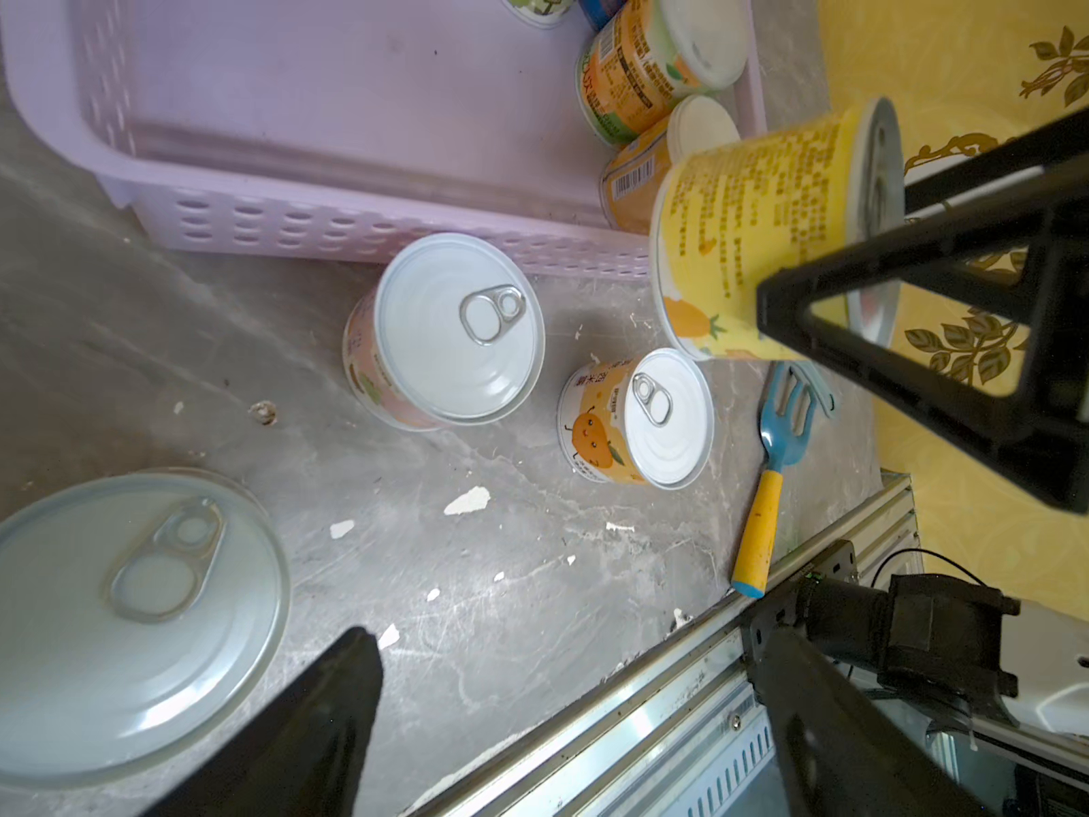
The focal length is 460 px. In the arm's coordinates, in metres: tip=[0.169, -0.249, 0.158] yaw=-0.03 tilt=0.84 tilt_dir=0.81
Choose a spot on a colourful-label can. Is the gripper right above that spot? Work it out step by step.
Colourful-label can: pixel (636, 412)
Spot straight below the gripper: (372, 541)
Error right in the image ≈ 0.119 m
Error up in the image ≈ 0.059 m
Image right, in the arm's axes = (cos(yaw), sin(yaw)) = (cos(-0.03), sin(-0.03)) = (1.000, -0.030)
Image up, in the arm's axes = (-sin(yaw), cos(yaw)) = (0.030, 1.000)
Move = error right * image right + error up * image up = 0.119 * (1.000, -0.030) + 0.059 * (0.030, 1.000) = (0.121, 0.055) m
New position = tip + move = (0.169, -0.249) + (0.121, 0.055) = (0.290, -0.194) m
Distance to move = sqrt(0.121^2 + 0.055^2) = 0.133 m
Lined up (within 0.02 m)? 0.133 >= 0.02, so no
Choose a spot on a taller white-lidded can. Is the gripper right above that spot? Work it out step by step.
Taller white-lidded can: pixel (445, 327)
Spot straight below the gripper: (372, 541)
Error right in the image ≈ 0.010 m
Error up in the image ≈ 0.087 m
Image right, in the arm's axes = (cos(yaw), sin(yaw)) = (cos(-0.03), sin(-0.03)) = (1.000, -0.030)
Image up, in the arm's axes = (-sin(yaw), cos(yaw)) = (0.030, 1.000)
Move = error right * image right + error up * image up = 0.010 * (1.000, -0.030) + 0.087 * (0.030, 1.000) = (0.013, 0.087) m
New position = tip + move = (0.169, -0.249) + (0.013, 0.087) = (0.182, -0.162) m
Distance to move = sqrt(0.013^2 + 0.087^2) = 0.088 m
Lined up (within 0.02 m)? 0.088 >= 0.02, so no
